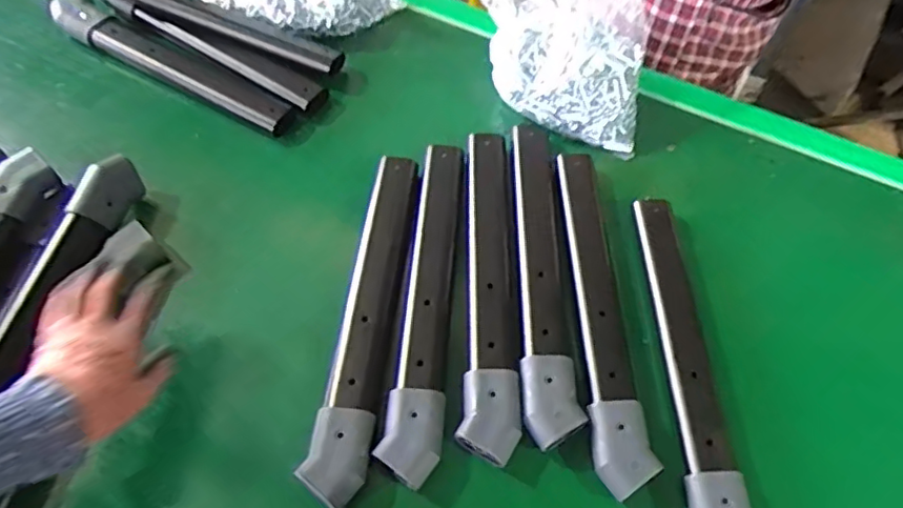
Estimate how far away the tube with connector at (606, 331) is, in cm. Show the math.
Endpoints: (557, 158), (634, 492)
Actual span ≈ 35.0 cm
Span in pixels = √((634 − 557)² + (492 − 158)²) = 343 px
Focal length ≈ 650 px
Distance from the camera = focal length × actual span / span in pixels = 650 × 35.0 / 343 = 66.3 cm
